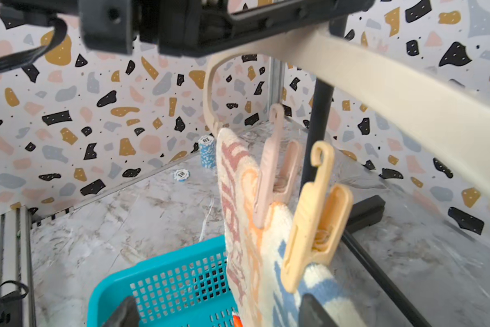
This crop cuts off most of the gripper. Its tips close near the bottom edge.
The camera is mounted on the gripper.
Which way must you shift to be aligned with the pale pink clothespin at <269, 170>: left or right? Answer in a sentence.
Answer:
Pretty sure it's right.
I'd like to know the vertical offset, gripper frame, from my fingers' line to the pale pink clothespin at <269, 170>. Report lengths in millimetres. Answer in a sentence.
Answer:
Go 7mm up.
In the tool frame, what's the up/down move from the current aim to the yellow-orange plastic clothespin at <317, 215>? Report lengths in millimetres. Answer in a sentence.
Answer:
You need 11mm up.
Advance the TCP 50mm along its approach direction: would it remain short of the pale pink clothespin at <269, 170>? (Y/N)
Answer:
Y
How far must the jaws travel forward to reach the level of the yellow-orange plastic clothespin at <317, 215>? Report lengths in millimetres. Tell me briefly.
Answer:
Roughly 34mm.
